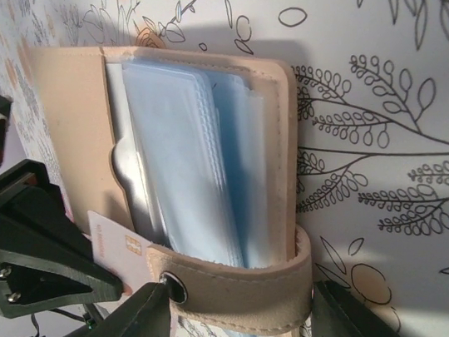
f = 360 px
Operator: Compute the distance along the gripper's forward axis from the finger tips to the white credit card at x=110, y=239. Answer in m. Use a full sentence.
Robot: Ignoring sideways offset, the white credit card at x=110, y=239 is ahead of the fingertips along the approach axis by 0.069 m.
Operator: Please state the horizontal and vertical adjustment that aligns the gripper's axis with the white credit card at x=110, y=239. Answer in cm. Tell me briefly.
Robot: It's 6.6 cm left and 3.1 cm down.
